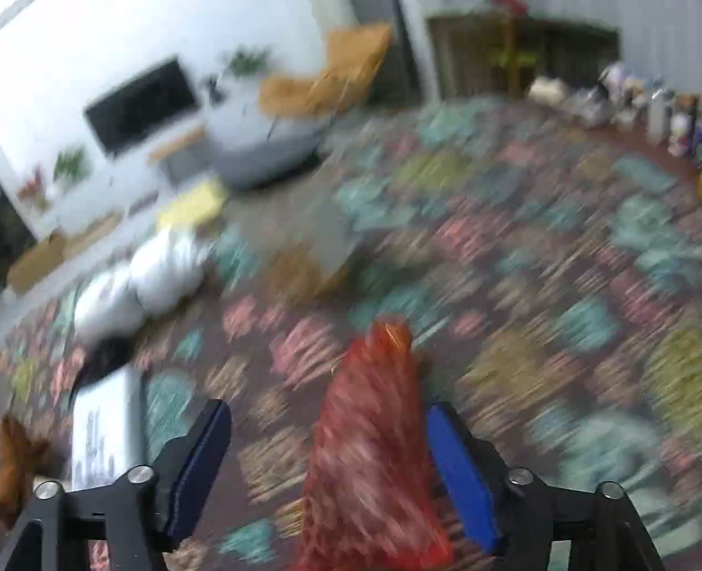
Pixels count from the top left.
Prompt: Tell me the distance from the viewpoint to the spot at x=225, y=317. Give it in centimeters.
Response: 28.9 cm

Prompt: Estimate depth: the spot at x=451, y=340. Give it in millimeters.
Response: 221 mm

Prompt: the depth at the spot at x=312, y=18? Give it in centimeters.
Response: 205.9 cm

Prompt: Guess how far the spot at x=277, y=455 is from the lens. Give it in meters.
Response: 0.185 m

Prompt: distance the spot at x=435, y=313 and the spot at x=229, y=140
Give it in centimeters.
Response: 269.4 cm

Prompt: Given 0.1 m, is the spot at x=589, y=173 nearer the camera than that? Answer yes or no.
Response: no

